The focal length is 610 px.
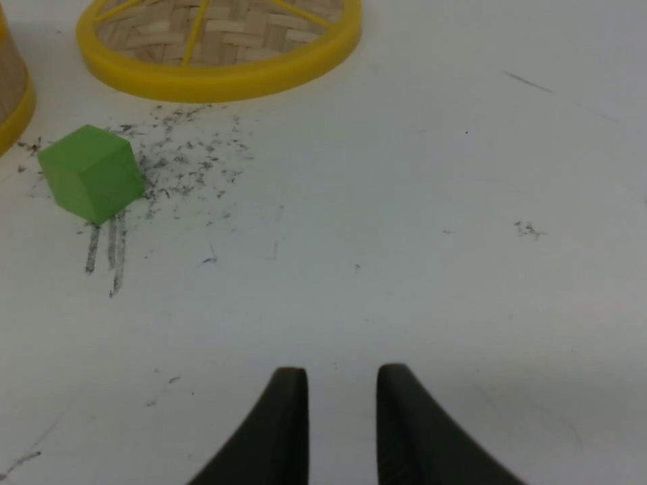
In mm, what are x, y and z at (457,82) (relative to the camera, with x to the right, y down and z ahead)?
(93, -112, 431)

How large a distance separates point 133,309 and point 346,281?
101 millimetres

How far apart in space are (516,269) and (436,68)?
0.207 m

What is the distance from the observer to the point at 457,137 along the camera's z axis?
0.381 metres

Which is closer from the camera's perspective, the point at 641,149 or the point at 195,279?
the point at 195,279

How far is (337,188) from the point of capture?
34.7cm

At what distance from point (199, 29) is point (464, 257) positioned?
0.265 metres

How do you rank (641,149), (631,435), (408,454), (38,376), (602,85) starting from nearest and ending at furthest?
(408,454)
(631,435)
(38,376)
(641,149)
(602,85)

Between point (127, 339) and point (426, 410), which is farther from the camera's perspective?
point (127, 339)

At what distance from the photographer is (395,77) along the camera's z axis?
440 millimetres

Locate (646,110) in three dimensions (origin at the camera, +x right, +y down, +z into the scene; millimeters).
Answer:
(205, -84, 395)

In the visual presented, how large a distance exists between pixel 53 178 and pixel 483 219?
0.748ft

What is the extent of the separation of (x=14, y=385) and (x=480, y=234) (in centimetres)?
22.8

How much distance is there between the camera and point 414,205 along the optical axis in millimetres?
334

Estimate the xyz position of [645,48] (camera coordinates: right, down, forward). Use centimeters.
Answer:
(23.6, -14.3, 45.7)

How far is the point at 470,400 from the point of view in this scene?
24.3cm

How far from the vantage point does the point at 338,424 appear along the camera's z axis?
23.7 cm

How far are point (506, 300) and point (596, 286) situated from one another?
0.043 metres

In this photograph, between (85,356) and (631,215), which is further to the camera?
(631,215)

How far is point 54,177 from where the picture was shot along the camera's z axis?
32.2cm

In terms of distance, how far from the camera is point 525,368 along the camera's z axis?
0.831ft

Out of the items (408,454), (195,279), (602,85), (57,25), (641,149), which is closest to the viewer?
(408,454)

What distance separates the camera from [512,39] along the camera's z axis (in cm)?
47.7
